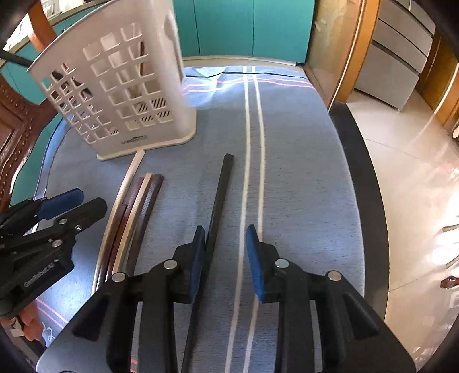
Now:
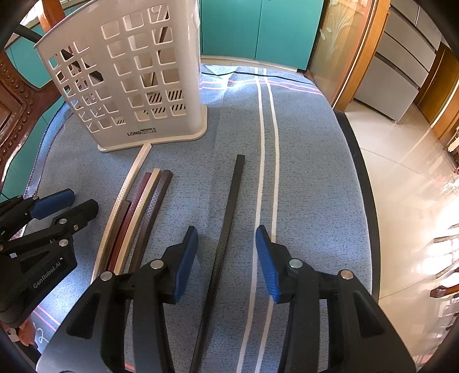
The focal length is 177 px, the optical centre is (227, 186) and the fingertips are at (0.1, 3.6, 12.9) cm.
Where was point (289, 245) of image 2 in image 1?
[276, 241]
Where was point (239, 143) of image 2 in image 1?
[227, 143]
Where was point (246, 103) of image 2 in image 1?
[234, 103]
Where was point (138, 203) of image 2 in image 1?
[133, 206]
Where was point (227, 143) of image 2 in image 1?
[215, 144]
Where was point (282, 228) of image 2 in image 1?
[268, 224]
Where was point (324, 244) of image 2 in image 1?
[313, 240]
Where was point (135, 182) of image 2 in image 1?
[130, 187]
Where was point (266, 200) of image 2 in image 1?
[252, 197]
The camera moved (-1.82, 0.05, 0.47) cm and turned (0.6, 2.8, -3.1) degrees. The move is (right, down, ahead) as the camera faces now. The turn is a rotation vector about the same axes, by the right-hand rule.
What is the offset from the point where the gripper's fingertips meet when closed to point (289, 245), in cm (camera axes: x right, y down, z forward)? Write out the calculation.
In image 1: (276, 241)
Lens distortion: too large to triangulate
Depth by eye ≈ 11.8 cm
Right of the camera ≈ 4.5 cm
Down from the camera ≈ 4.3 cm
Offset = (right, down, depth) − fingertips = (4.5, 4.3, 11.8) − (0.1, 3.6, 12.9) = (4.4, 0.7, -1.1) cm
Would closing now pinch that exact spot? maybe
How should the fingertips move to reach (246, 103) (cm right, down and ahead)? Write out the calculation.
In image 1: (234, 103)
Lens distortion: too large to triangulate
Depth by eye ≈ 18.3 cm
Right of the camera ≈ 2.2 cm
Down from the camera ≈ -9.3 cm
Offset = (right, down, depth) − fingertips = (2.2, -9.3, 18.3) − (0.1, 3.6, 12.9) = (2.1, -12.9, 5.4) cm
Would closing now pinch that exact spot? no
